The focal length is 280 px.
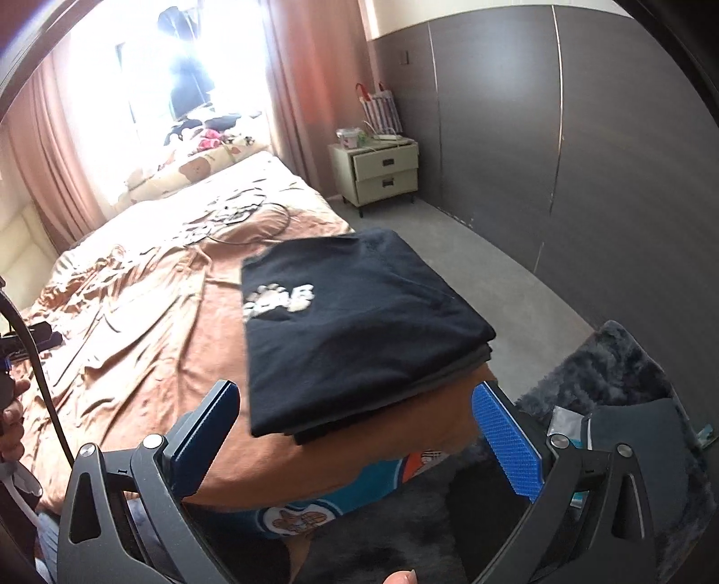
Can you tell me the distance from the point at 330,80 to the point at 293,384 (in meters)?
2.146

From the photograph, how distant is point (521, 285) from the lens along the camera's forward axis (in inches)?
46.10

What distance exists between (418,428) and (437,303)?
6.39 inches

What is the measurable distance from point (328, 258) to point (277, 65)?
1787 mm

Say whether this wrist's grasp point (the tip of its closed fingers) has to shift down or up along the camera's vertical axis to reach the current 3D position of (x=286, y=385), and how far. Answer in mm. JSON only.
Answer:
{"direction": "down", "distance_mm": 54}

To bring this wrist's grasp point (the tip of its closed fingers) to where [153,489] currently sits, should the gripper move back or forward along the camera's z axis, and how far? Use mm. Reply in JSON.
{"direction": "back", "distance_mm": 78}

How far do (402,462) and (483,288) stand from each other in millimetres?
1027

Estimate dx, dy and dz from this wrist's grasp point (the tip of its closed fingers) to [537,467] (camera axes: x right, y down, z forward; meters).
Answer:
(0.056, 0.015, -0.064)

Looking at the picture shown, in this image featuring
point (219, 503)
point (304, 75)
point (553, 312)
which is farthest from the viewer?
point (304, 75)

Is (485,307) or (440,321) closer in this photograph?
(440,321)

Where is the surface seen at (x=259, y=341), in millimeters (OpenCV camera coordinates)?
(-128, 49, 366)

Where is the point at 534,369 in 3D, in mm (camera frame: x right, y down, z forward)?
(629, 230, 846)

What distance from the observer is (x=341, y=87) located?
165.6cm

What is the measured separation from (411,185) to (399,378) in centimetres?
181.1

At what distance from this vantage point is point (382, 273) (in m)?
0.426

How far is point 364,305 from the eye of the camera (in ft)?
1.250

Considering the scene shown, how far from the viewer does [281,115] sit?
157.0 cm

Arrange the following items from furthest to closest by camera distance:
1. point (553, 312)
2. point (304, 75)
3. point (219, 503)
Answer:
point (304, 75) > point (553, 312) > point (219, 503)

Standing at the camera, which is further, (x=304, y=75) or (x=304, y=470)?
(x=304, y=75)

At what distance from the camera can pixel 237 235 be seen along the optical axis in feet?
2.365

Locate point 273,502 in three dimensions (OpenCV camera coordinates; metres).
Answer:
(-0.099, 0.239, 0.274)

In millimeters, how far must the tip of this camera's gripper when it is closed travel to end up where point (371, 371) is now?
178

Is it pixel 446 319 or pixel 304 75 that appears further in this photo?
pixel 304 75

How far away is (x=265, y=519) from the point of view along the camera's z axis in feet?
1.038

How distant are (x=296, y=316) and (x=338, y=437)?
0.564 ft

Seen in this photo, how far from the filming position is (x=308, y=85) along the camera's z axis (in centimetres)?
154.0

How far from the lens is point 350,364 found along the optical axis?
1.029 feet
